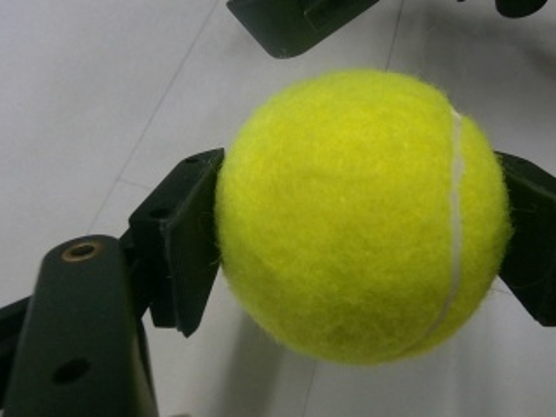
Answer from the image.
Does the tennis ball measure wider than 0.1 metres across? no
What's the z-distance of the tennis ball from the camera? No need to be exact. 0.06 metres
